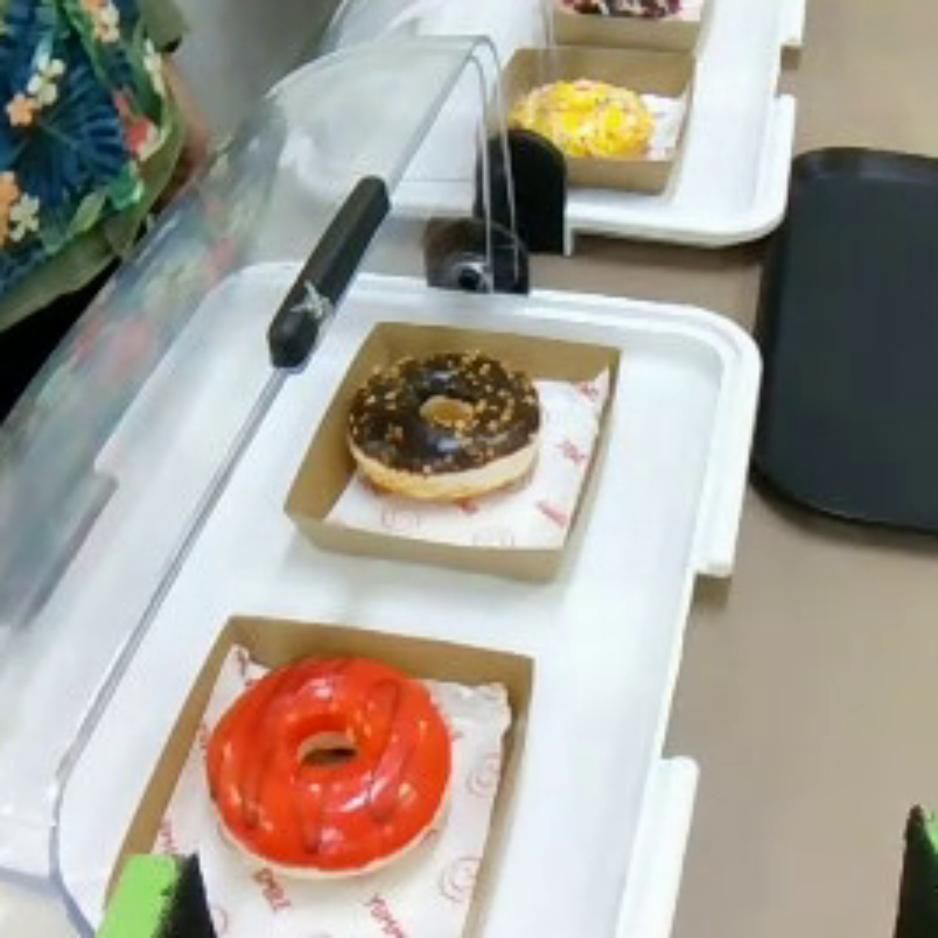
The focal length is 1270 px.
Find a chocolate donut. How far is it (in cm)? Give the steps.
Pixel: (446, 425)
Endpoints: (348, 425), (540, 425)
Span in the image = 540 − 348 = 192 px
Physical span ≈ 9.1 cm
Distance from the camera = focal length × physical span ÷ span in the image = 1270 × 9.1 ÷ 192 = 60.2 cm
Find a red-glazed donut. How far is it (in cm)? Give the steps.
Pixel: (330, 757)
Endpoints: (208, 766), (449, 766)
Span in the image = 449 − 208 = 241 px
Physical span ≈ 9.1 cm
Distance from the camera = focal length × physical span ÷ span in the image = 1270 × 9.1 ÷ 241 = 48.0 cm
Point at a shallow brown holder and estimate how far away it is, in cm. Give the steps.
Pixel: (547, 358)
Endpoints: (317, 427), (601, 468)
Span in the image = √((601 − 317)² + (468 − 427)²) = 287 px
Physical span ≈ 13.5 cm
Distance from the camera = focal length × physical span ÷ span in the image = 1270 × 13.5 ÷ 287 = 59.7 cm
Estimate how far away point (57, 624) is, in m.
0.331
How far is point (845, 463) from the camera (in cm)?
60.6
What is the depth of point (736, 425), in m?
0.596
